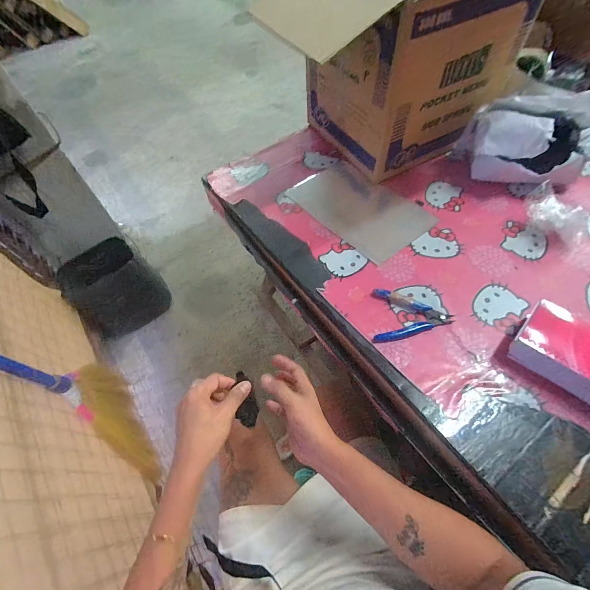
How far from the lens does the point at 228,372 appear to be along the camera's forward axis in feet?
4.751

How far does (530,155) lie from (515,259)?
183 mm

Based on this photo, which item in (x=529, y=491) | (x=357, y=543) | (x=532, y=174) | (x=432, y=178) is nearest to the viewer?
(x=529, y=491)

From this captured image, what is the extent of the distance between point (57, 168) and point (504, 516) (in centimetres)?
148.0

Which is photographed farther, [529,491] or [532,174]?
[532,174]

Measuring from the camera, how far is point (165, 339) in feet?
5.016

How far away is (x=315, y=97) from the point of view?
2.449 ft

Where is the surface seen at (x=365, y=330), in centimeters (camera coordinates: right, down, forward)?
(10.7, 5.5, 49.9)

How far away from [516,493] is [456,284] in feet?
0.961

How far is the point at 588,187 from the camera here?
63.2cm

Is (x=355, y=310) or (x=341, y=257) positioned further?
(x=341, y=257)

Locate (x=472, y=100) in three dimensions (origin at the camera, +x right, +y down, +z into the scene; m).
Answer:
(0.338, -0.371, 0.624)

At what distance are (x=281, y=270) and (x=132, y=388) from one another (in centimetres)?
115.8

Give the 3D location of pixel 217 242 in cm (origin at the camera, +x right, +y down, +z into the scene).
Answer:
(-45.1, -30.3, 189.7)

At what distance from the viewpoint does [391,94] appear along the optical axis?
53.3cm

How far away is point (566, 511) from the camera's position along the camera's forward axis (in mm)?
368

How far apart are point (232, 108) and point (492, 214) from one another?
2.200 m

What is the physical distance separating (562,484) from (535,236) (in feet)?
1.293

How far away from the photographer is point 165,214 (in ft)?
6.710

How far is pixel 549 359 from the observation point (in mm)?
418

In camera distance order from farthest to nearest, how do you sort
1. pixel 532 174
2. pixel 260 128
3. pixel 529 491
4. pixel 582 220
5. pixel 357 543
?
pixel 260 128
pixel 532 174
pixel 582 220
pixel 357 543
pixel 529 491

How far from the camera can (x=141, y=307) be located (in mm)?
1517

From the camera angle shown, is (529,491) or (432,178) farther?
(432,178)
